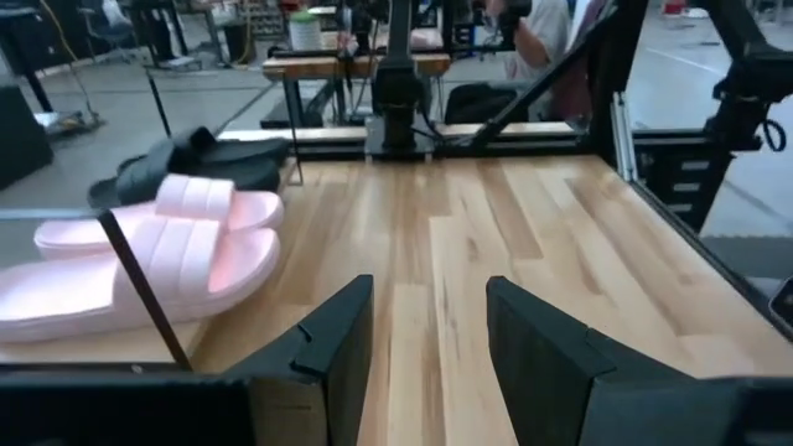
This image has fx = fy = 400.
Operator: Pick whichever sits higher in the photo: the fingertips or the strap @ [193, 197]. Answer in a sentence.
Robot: The strap @ [193, 197] is higher in the photo.
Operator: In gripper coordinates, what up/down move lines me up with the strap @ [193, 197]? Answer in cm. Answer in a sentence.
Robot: The up/down offset of the strap @ [193, 197] from the tool axis, in the gripper frame, is 6.1 cm down.
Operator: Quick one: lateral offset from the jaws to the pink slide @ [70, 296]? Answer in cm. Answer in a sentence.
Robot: I need to move sideways to line up with the pink slide @ [70, 296], and the move is 28.9 cm left.
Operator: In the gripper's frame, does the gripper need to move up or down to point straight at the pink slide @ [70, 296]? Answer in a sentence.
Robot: To aim directly at the pink slide @ [70, 296], the end effector must shift, in its own frame, down.
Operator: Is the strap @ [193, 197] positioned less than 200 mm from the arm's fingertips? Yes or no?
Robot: No.
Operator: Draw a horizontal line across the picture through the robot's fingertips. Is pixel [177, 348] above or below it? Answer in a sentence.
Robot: Pixel [177, 348] appears below the robot's fingertips in the picture.
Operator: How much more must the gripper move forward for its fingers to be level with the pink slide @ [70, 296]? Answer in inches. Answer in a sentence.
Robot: The fingertips would come level with the pink slide @ [70, 296] after a forward move of 7.8 in.
